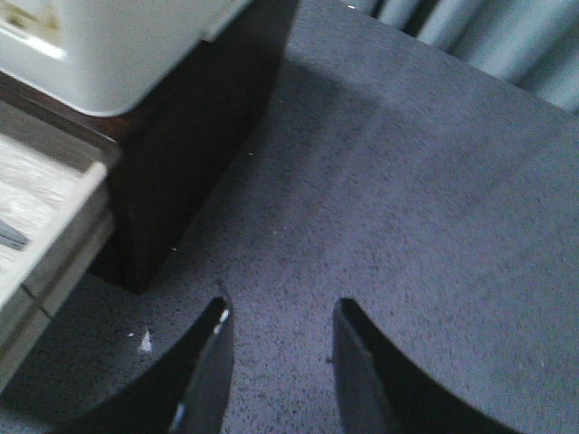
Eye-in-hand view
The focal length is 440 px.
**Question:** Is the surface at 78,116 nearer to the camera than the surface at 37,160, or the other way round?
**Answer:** The surface at 78,116

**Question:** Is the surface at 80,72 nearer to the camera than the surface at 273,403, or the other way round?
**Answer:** The surface at 80,72

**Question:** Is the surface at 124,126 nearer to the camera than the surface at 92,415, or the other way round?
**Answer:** The surface at 92,415

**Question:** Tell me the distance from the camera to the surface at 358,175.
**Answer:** Around 494 millimeters

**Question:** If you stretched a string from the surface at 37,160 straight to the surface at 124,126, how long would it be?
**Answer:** Around 96 millimeters

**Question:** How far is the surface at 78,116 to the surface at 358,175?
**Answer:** Around 335 millimeters

